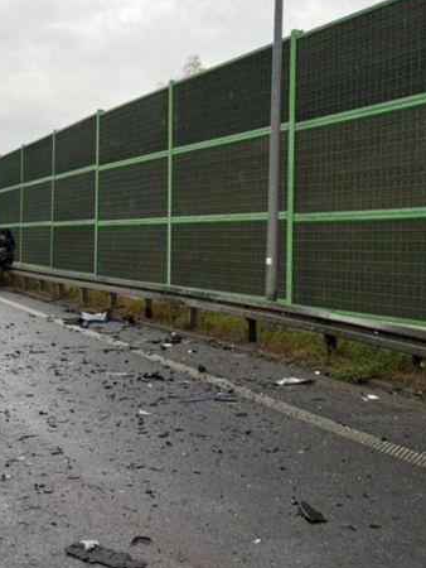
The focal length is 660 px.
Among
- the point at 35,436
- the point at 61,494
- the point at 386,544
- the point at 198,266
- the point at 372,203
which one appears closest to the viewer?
the point at 386,544

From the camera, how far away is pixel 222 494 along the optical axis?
4237 mm

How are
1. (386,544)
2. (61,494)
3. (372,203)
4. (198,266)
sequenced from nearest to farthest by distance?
(386,544) < (61,494) < (372,203) < (198,266)

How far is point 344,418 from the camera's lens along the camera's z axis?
6.03 meters

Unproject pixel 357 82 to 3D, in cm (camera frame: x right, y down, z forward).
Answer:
(208, -290, 940)

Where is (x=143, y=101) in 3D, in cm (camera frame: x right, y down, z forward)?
(-170, -443, 1583)

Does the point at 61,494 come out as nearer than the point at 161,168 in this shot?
Yes

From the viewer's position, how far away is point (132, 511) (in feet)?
12.9

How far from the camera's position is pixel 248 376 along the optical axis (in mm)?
7930

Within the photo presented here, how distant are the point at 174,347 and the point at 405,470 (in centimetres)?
576

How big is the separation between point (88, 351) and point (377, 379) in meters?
4.16

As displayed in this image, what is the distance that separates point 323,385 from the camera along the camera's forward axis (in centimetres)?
745

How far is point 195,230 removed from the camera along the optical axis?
13.4 metres

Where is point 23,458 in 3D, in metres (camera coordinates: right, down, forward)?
(-1.37, 1.25, 4.86)

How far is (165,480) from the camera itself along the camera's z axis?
4.47m

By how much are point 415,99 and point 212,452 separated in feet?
18.5

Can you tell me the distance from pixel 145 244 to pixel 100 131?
4744mm

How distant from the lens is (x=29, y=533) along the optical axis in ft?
11.9

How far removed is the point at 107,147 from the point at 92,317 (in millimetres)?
6425

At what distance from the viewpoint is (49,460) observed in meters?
4.84

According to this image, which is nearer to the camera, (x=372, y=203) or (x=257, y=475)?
(x=257, y=475)

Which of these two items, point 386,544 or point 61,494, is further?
point 61,494

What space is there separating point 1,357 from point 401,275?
17.9ft
